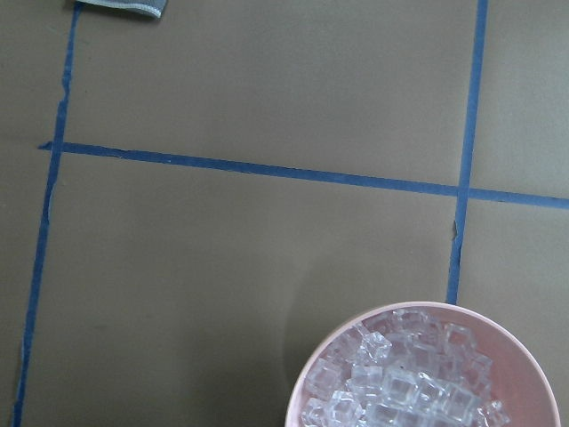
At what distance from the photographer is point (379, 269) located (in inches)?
15.79

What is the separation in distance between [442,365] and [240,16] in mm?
378

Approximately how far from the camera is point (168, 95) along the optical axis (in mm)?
412

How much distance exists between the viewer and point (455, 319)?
33.9 centimetres

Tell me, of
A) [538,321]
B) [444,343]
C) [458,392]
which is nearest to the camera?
[458,392]

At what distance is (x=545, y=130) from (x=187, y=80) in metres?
0.358

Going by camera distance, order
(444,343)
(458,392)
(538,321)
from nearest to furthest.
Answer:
(458,392), (444,343), (538,321)

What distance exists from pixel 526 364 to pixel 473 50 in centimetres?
29.3

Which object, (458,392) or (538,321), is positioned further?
(538,321)

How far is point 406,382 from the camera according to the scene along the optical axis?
0.333m

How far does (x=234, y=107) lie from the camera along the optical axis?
0.411 meters

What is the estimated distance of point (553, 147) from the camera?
0.403 metres

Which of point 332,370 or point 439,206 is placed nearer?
point 332,370

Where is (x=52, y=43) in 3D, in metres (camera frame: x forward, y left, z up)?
(0.416, 0.236, 0.172)

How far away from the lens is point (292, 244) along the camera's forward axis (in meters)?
0.404

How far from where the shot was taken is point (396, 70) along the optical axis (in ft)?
1.342

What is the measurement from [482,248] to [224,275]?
0.830 ft

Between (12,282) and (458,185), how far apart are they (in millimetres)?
450

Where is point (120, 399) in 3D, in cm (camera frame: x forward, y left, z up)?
(40.0, 16.1, -18.3)

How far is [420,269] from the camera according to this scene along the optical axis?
0.400 m

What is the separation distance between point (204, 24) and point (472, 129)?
11.33 inches

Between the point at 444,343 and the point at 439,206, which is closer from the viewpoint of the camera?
the point at 444,343

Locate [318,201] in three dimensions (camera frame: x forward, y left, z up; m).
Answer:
(0.405, -0.033, 0.010)
